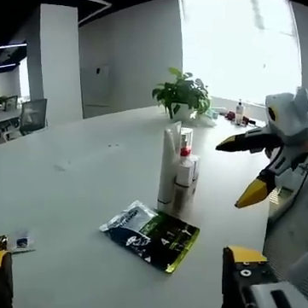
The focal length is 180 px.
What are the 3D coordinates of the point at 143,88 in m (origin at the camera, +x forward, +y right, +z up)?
(2.878, -0.136, 1.095)

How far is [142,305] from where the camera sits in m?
0.178

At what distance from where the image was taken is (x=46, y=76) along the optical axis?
223.6cm

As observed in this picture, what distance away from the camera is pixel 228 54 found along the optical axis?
2.072 m

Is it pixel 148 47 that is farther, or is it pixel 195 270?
pixel 148 47

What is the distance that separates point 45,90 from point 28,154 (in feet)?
7.416

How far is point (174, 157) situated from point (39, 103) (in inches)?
83.37

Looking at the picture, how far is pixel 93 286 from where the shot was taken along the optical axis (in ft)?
0.643

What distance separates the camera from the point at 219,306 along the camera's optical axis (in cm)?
17.5

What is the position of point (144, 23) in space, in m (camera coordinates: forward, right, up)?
(2.454, -0.026, 2.188)

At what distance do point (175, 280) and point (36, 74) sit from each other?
317.2 centimetres

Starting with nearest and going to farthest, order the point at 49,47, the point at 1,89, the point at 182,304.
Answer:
the point at 182,304
the point at 49,47
the point at 1,89

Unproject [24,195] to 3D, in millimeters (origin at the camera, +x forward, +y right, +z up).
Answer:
(364, -327, -104)

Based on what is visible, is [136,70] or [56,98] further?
[136,70]

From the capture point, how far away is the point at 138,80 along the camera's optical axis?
113.40 inches

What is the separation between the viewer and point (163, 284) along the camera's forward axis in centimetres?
21.3

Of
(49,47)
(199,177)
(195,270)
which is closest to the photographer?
(195,270)

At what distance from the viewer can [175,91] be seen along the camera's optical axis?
109.7 centimetres

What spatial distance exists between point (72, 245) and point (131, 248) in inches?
4.04

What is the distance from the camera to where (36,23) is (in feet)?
6.186

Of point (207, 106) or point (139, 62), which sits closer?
point (207, 106)

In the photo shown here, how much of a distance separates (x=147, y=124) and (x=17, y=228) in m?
0.893

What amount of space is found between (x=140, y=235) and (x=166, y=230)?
1.94 inches
